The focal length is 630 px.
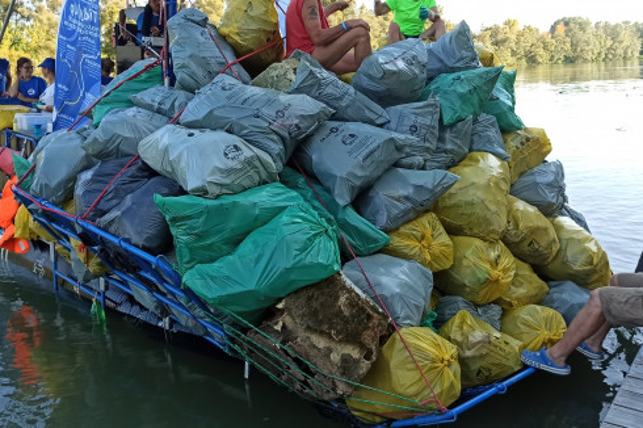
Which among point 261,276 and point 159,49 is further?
point 159,49

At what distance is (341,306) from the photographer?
2833mm

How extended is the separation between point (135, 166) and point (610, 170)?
29.6 feet

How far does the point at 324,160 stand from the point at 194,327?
134 centimetres

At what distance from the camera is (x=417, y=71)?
395 cm

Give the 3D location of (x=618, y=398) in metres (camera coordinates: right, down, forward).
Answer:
(1.18, 0.73, 2.51)

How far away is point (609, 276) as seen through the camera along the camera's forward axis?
14.1 feet

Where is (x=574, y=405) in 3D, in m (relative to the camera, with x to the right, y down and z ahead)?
(1.46, 1.10, 3.65)

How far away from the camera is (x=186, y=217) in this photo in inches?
118

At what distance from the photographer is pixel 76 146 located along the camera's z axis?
14.1 ft

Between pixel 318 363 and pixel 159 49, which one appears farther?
pixel 159 49

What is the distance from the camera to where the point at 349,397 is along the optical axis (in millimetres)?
3007

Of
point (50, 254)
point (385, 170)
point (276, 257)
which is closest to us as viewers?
point (276, 257)

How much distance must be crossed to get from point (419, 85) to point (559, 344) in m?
1.79

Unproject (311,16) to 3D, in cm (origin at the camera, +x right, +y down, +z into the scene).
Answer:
(-7, -135, 423)

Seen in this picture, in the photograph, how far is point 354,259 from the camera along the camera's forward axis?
10.7ft

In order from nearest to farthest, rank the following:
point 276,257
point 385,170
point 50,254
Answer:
point 276,257
point 385,170
point 50,254

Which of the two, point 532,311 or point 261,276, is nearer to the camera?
point 261,276

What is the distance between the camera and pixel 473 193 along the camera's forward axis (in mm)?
3659

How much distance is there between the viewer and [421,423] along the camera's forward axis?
298 cm

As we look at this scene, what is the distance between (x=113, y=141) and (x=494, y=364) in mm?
2659

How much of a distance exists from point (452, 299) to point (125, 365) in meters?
2.32

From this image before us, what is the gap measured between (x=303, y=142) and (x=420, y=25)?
2.67 m
